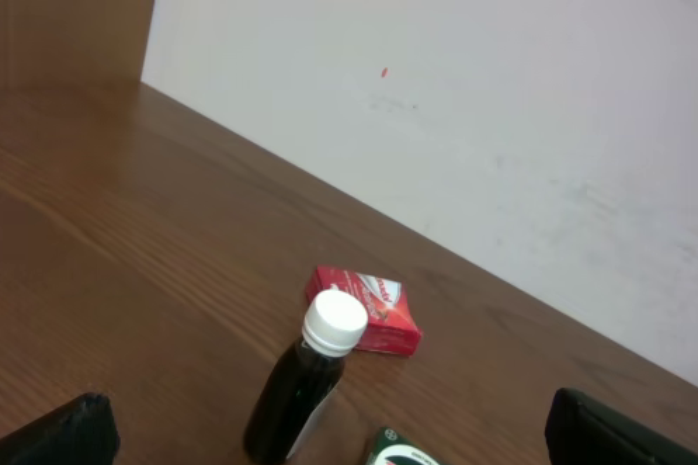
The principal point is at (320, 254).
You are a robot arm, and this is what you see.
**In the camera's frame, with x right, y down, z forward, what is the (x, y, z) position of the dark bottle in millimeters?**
[-7, 60, 229]

